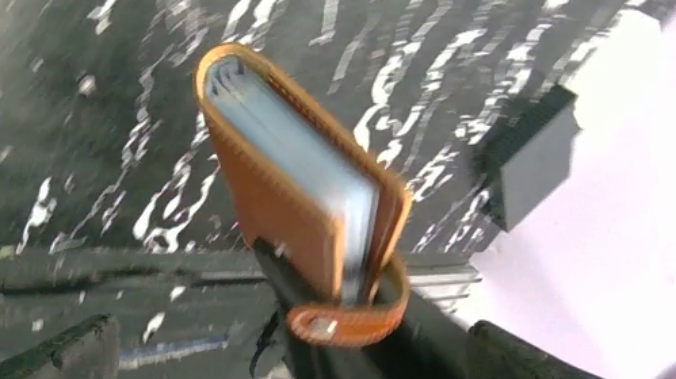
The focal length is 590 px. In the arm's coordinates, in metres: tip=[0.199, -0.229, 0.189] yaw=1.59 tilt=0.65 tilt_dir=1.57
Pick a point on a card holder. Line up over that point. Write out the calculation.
Card holder: at (282, 217)
Spot straight below the gripper: (31, 40)
Error right in the image ≈ 0.028 m
Error up in the image ≈ -0.010 m
Image right, in the arm's axes = (cos(yaw), sin(yaw)) = (cos(1.59), sin(1.59)) = (-0.019, 1.000)
Image up, in the arm's axes = (-sin(yaw), cos(yaw)) = (-1.000, -0.019)
Move = error right × image right + error up × image up = 0.028 × (-0.019, 1.000) + (-0.010) × (-1.000, -0.019) = (0.009, 0.028) m
Goal = tip + move = (0.199, -0.229) + (0.009, 0.028) = (0.208, -0.201) m
Distance to move = √(0.009² + 0.028²) = 0.029 m
Already lined up (within 0.02 m)? 0.029 ≥ 0.02, so no
